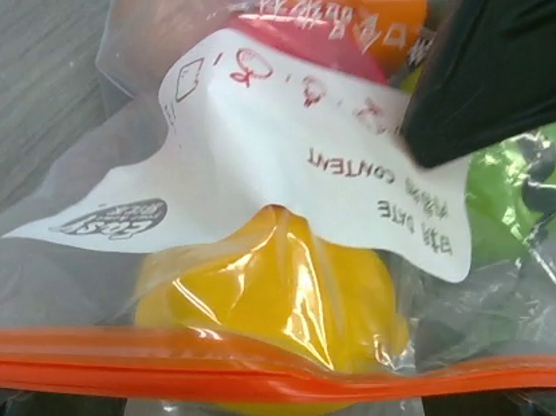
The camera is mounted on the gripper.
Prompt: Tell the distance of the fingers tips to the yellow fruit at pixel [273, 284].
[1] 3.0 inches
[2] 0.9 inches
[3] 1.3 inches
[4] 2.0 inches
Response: [4]

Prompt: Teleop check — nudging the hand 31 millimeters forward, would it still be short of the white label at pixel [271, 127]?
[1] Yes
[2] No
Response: [2]

